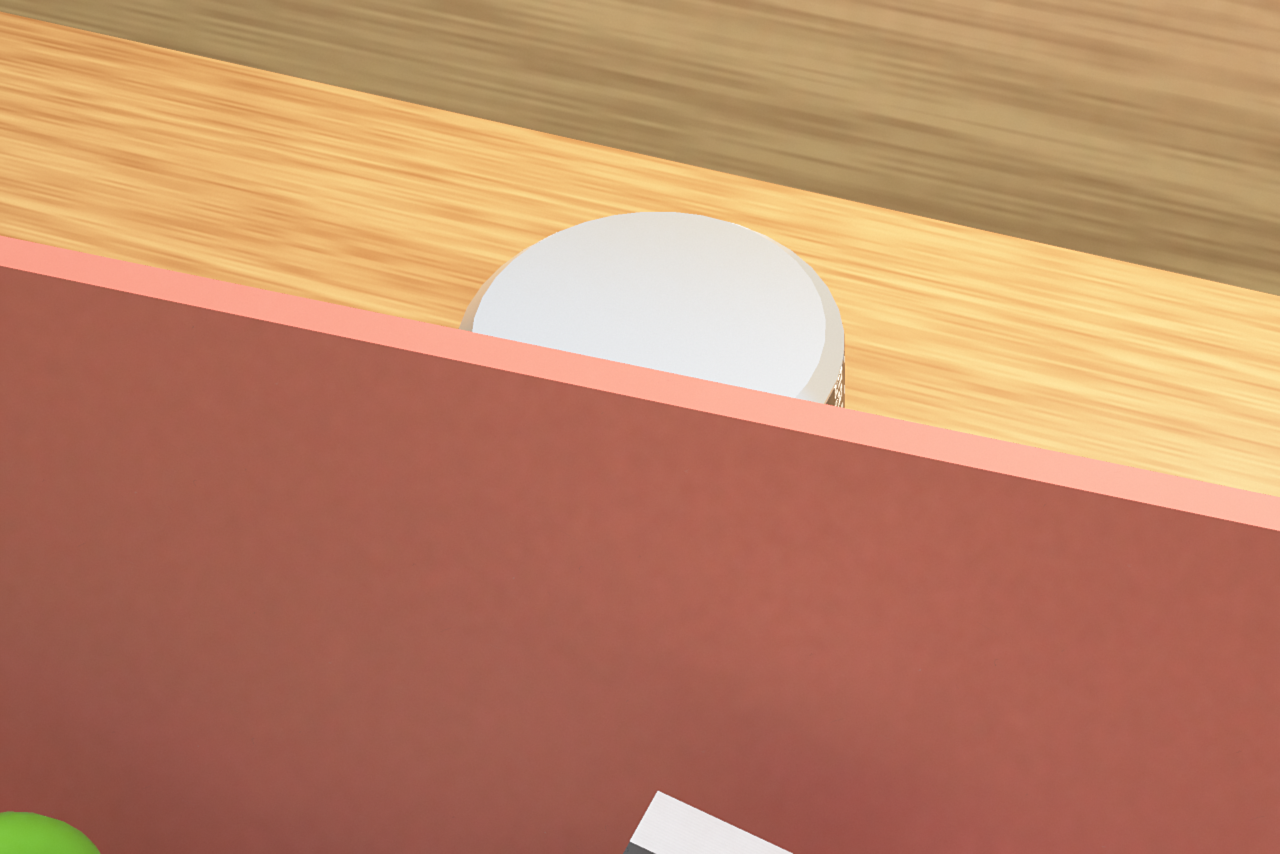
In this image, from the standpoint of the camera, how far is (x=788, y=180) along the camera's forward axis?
0.88m

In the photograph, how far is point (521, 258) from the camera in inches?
27.04

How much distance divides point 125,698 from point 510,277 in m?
0.22

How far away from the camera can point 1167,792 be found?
0.41 metres

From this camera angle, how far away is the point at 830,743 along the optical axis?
16.89 inches

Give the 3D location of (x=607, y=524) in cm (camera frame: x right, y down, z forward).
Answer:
(-0.4, 1.3, 41.2)

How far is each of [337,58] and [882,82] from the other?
0.17 m

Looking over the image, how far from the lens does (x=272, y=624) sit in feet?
1.49

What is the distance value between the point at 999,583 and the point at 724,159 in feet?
1.65

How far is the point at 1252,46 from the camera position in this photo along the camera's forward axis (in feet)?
2.58

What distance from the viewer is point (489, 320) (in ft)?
2.21

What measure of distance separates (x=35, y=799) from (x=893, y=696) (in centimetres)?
16.6

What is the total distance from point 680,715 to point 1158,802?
0.07 m

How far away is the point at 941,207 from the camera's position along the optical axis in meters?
0.87

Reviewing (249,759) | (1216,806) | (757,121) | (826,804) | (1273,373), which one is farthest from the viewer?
(757,121)

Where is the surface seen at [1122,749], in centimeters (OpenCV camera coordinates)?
(6.4, 4.3, 40.9)

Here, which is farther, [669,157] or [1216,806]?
[669,157]

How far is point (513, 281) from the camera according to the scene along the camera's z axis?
0.68m

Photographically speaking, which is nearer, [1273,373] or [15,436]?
[15,436]

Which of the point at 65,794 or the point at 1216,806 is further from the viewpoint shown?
the point at 65,794

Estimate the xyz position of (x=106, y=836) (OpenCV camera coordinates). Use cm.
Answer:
(-8.9, 6.8, 51.2)

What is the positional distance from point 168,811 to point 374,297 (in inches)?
9.87

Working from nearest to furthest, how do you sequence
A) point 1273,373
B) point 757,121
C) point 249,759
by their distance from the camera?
point 249,759
point 1273,373
point 757,121
